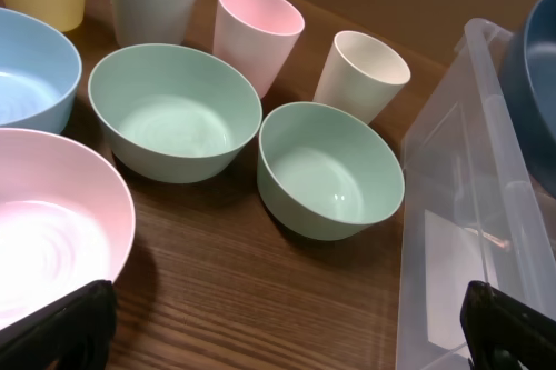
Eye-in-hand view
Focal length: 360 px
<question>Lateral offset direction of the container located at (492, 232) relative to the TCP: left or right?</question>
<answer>right</answer>
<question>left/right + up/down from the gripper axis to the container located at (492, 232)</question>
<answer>right 9.9 centimeters; down 3.2 centimeters</answer>
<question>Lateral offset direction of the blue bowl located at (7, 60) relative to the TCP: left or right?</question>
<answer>left</answer>
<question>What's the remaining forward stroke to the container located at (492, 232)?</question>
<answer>7.4 centimeters</answer>
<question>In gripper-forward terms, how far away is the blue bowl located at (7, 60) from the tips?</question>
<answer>20.6 centimeters</answer>
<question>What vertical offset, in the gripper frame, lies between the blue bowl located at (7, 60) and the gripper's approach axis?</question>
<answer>up 2.9 centimeters</answer>
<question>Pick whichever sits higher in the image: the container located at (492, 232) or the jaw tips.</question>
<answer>the container located at (492, 232)</answer>
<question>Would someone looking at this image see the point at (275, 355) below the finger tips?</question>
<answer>yes</answer>
